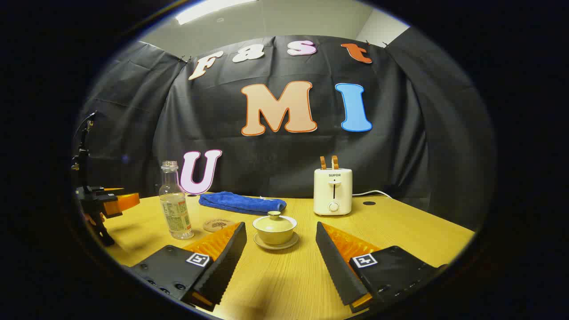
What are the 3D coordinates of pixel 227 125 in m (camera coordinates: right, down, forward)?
(-0.327, -0.243, 0.732)

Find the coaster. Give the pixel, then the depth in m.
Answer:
[218, 224], 0.342 m

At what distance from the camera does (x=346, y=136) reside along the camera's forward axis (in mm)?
650

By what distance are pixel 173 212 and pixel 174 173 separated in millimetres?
99

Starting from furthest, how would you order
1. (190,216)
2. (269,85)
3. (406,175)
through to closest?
(269,85)
(406,175)
(190,216)

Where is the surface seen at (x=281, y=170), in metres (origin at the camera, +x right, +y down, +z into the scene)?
(-0.023, 0.041, 0.724)

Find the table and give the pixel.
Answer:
[399,231]

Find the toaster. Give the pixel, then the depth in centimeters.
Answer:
[332,191], 42.3 centimeters

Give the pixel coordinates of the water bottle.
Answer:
(175, 202)

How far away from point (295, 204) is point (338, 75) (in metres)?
0.825

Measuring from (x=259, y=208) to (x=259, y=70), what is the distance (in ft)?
2.834

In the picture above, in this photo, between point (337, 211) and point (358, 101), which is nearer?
point (337, 211)

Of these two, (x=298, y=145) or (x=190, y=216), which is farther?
(x=298, y=145)

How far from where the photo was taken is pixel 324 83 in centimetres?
65.5

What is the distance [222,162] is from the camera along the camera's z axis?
751 mm

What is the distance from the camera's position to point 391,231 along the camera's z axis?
0.246m

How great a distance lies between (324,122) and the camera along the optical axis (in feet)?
2.171

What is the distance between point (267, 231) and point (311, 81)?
2.622 feet

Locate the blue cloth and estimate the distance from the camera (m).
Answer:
(242,203), 0.490 m

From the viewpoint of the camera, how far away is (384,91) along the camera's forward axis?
0.590 metres

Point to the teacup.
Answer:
(274, 229)

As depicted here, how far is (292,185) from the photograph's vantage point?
720 mm

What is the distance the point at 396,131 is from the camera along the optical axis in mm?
564
